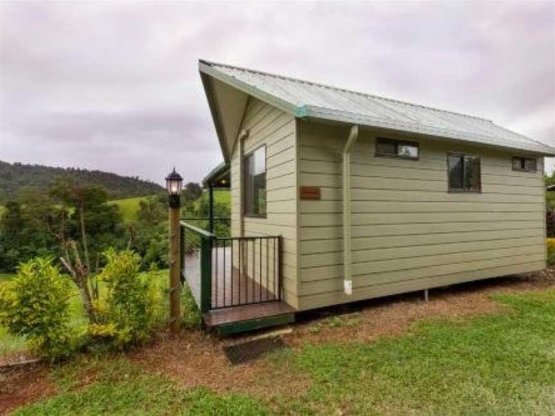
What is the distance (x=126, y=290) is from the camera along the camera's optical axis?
358cm

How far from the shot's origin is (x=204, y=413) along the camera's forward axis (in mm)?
2488

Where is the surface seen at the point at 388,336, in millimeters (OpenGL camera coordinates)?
(1406, -1617, -3963)

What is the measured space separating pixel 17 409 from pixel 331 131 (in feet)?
14.7

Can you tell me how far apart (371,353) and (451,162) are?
13.3 ft

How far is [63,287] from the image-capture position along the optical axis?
3.34m

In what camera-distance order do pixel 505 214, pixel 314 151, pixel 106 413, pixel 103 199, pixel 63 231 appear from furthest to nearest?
1. pixel 103 199
2. pixel 505 214
3. pixel 314 151
4. pixel 63 231
5. pixel 106 413

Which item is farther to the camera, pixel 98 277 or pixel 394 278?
pixel 394 278

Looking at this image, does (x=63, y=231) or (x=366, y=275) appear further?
(x=366, y=275)

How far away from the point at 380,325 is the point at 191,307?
283 cm

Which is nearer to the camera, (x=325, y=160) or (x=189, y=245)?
(x=325, y=160)

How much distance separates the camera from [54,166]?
71.7 ft

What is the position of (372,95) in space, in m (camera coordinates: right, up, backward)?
(2.14, 2.55, -7.09)

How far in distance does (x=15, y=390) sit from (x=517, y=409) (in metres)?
4.32

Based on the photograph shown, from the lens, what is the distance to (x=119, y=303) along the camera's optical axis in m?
3.55

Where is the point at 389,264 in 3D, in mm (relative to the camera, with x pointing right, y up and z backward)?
(1793, -899, -5023)

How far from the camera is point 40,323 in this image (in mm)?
3125

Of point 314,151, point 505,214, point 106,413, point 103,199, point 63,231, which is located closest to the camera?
point 106,413

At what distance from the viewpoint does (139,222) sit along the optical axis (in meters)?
18.8

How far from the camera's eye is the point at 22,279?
3.13m

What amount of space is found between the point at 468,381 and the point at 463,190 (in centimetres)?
405

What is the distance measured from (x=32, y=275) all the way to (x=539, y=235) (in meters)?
9.36

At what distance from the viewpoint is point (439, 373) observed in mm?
3004
